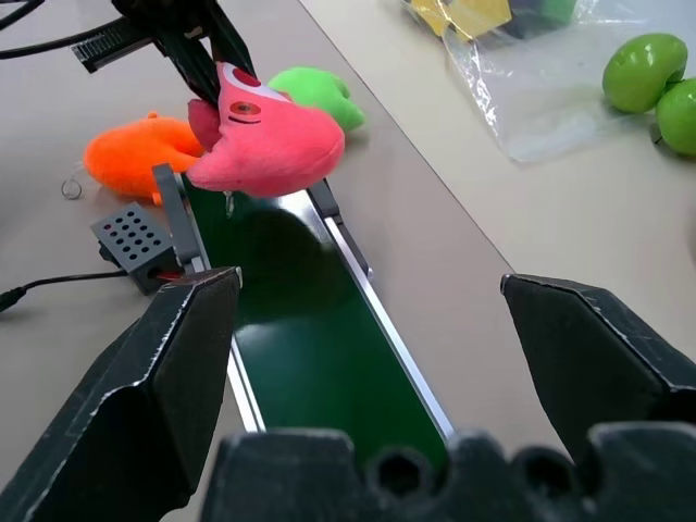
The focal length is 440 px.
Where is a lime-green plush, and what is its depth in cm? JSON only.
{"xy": [317, 92], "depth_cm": 38.2}
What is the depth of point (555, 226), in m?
0.357
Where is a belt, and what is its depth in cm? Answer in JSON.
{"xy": [317, 359], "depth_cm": 22.3}
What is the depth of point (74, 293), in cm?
30.8
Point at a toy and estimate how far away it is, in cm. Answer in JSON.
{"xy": [266, 136], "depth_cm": 21.9}
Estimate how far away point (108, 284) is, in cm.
31.3
